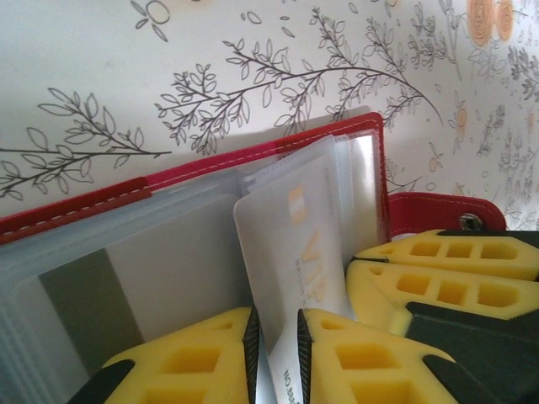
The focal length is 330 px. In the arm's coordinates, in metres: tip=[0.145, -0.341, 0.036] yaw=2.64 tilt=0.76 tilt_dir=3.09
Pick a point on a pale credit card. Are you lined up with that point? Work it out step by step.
Pale credit card: pixel (290, 245)
Spot straight below the gripper: (273, 319)
Gap right in the picture ≈ 0.008 m
Gap up in the picture ≈ 0.020 m
Picture right, in the arm's axes = (cos(yaw), sin(yaw)) = (cos(2.64), sin(2.64)) = (-0.877, 0.481)
Picture up, in the arm's axes = (-sin(yaw), cos(yaw)) = (-0.481, -0.877)
Move = gap right × picture right + gap up × picture up = 0.008 × (-0.877, 0.481) + 0.020 × (-0.481, -0.877) = (-0.017, -0.014) m
Goal = tip + move = (0.145, -0.341) + (-0.017, -0.014) = (0.128, -0.355) m
Length of the move = √((-0.017)² + (-0.014)²) = 0.022 m
Lined up (within 0.02 m)? 0.022 ≥ 0.02, so no
